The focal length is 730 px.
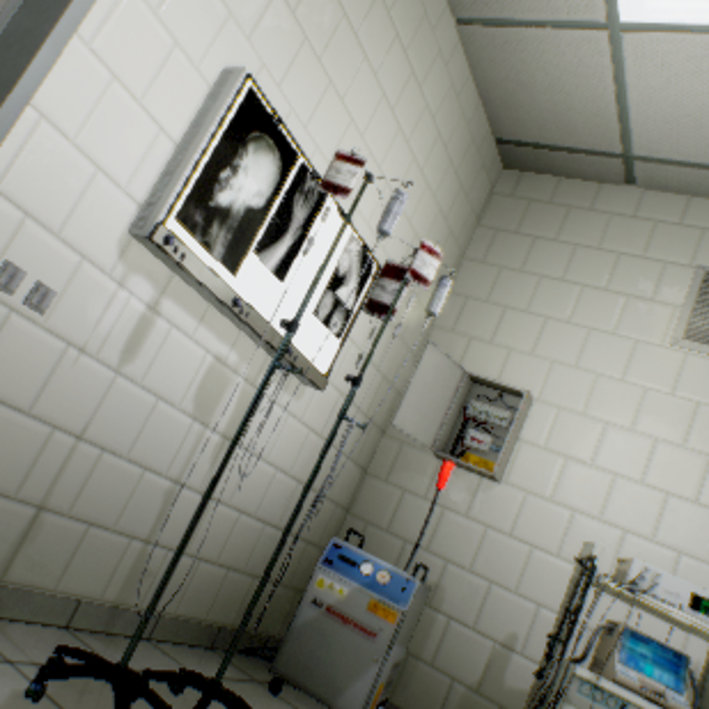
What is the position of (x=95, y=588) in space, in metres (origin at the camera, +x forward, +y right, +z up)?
(2.70, -0.96, -0.85)

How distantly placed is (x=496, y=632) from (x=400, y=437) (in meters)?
1.15

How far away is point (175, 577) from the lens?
3098mm

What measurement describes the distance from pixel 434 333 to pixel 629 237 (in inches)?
49.3

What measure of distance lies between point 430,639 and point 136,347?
233cm

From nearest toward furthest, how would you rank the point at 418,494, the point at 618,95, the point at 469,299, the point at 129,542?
the point at 129,542 → the point at 618,95 → the point at 418,494 → the point at 469,299

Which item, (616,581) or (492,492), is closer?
(616,581)

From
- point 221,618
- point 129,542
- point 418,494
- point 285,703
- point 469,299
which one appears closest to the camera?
point 129,542

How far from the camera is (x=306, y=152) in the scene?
3.02 metres

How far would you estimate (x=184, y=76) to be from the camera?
92.3 inches

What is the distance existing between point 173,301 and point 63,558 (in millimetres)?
968

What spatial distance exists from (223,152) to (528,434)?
246 cm

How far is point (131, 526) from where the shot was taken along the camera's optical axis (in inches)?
109

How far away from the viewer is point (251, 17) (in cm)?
252

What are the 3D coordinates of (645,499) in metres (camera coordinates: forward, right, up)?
(3.82, 1.42, -0.70)

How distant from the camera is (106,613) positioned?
2763mm

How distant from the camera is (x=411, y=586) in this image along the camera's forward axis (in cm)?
322

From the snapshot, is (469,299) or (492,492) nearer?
(492,492)

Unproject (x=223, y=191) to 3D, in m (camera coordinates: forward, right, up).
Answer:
(2.52, -0.47, 0.58)

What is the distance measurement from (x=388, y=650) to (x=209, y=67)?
238cm

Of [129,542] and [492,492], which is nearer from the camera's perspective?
[129,542]

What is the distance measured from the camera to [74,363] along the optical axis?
231 cm

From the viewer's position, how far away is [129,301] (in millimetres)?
2430
